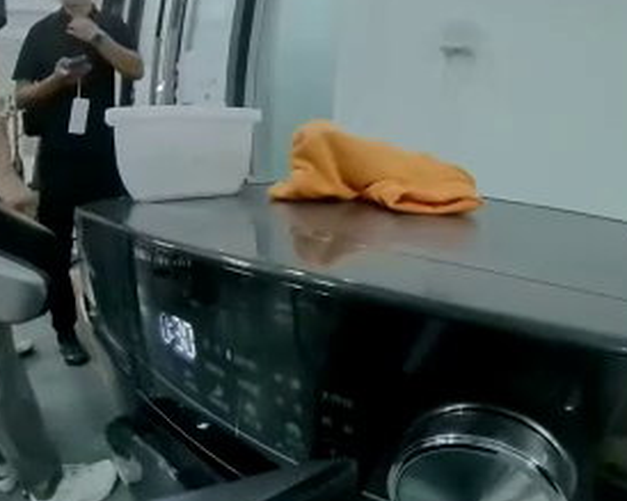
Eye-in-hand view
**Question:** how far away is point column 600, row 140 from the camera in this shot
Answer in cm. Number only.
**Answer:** 56.6

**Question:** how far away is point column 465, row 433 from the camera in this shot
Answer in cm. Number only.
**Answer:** 9.0

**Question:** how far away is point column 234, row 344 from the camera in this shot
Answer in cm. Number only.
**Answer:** 17.4

